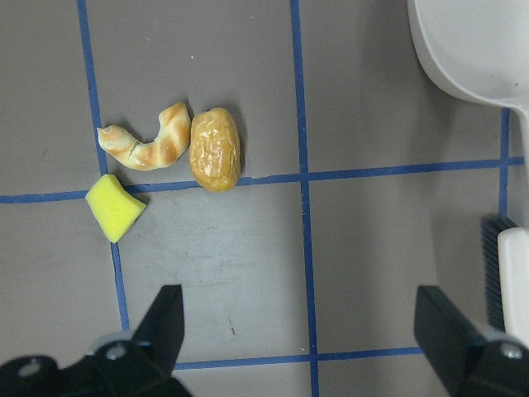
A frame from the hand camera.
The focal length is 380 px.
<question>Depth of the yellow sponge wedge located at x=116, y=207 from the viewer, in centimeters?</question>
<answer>The depth is 43.0 cm.</answer>
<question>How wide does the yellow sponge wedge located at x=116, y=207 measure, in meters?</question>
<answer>I'd say 0.061 m.</answer>
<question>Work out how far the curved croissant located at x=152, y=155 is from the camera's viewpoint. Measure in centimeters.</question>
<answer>It's roughly 42.0 cm from the lens.</answer>
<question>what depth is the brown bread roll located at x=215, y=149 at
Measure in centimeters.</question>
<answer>I'd say 39.6 cm.</answer>
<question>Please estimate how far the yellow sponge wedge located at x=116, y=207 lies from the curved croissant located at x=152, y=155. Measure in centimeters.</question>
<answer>Straight line: 7.2 cm.</answer>
